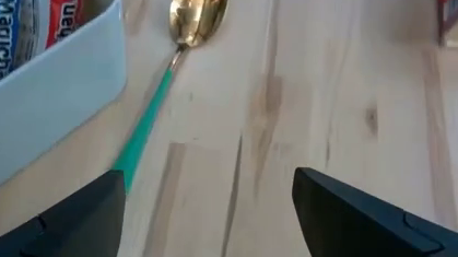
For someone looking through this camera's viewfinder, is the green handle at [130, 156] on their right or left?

left

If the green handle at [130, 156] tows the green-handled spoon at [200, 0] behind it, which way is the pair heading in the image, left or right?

left

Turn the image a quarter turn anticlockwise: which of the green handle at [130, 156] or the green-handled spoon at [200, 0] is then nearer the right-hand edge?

the green handle

